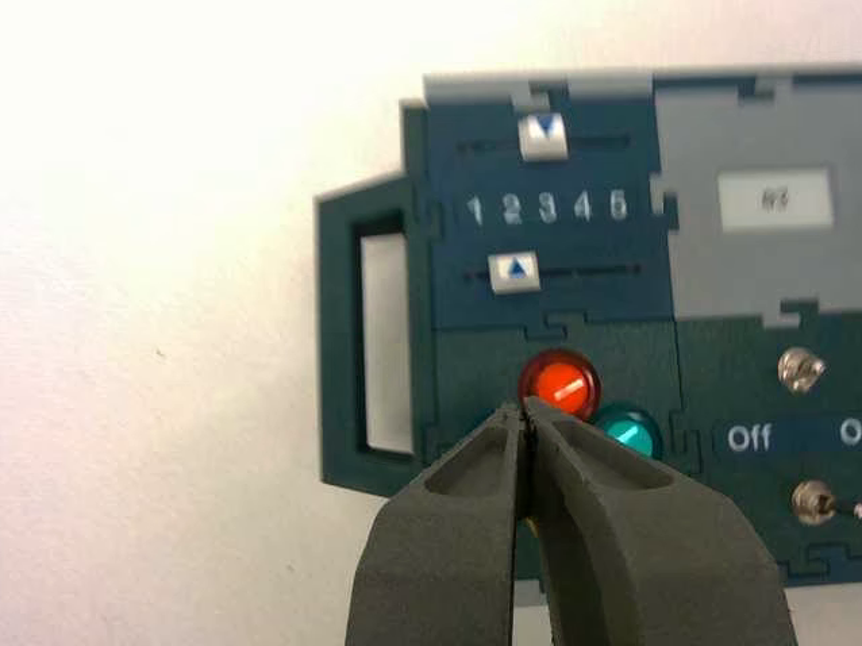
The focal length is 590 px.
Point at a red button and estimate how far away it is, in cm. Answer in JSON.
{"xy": [560, 383], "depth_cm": 23.2}
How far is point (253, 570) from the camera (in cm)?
31.3
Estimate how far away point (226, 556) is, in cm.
31.3
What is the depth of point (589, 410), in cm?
23.5
